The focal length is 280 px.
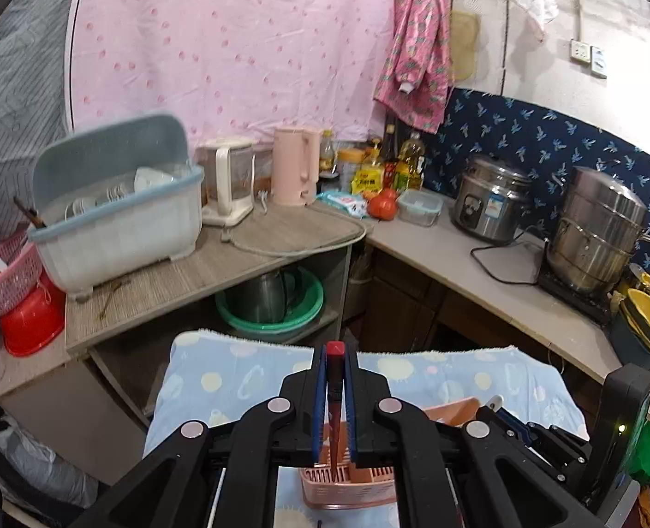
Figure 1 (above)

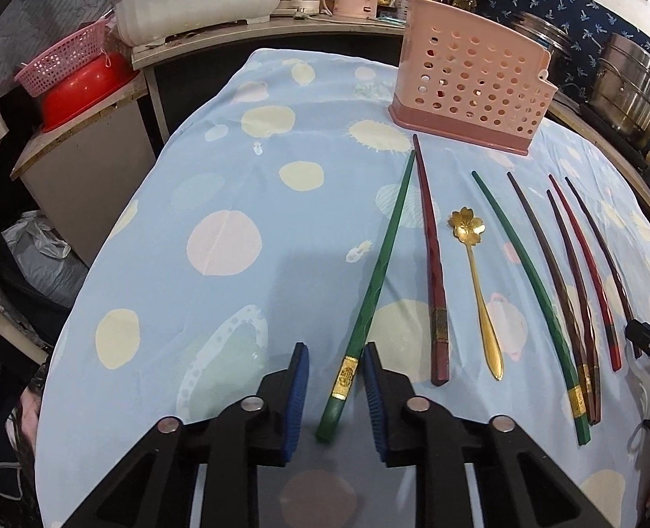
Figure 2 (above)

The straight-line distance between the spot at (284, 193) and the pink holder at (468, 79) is 22 centimeters.
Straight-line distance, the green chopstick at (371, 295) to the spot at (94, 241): 77 centimeters.
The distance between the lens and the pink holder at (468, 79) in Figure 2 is 22 centimeters.
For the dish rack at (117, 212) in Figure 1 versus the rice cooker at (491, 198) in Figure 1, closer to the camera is the dish rack.
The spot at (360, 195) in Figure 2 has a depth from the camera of 20 centimeters.
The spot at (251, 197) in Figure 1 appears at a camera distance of 80 centimeters.
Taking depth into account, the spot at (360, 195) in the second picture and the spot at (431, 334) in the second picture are 11 centimeters apart.
